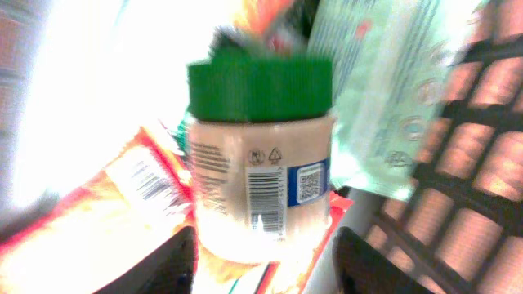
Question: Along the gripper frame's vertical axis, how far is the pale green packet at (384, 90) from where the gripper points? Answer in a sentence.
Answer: The TCP, moving up or down in the gripper's frame to center on the pale green packet at (384, 90), needs to go 3.8 cm up.

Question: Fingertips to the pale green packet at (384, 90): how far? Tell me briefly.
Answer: roughly 10.2 cm

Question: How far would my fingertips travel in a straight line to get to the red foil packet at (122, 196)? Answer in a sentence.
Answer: The red foil packet at (122, 196) is 8.8 cm away.

